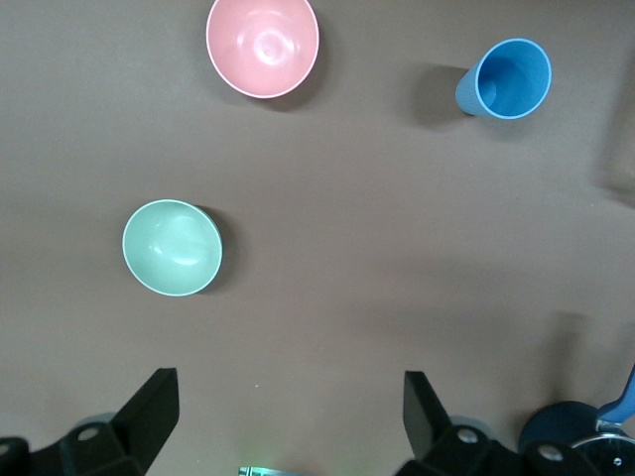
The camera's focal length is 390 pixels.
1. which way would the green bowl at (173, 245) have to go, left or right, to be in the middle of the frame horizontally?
right
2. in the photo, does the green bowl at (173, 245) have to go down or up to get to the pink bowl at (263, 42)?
up
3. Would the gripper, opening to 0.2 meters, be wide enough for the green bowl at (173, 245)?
yes
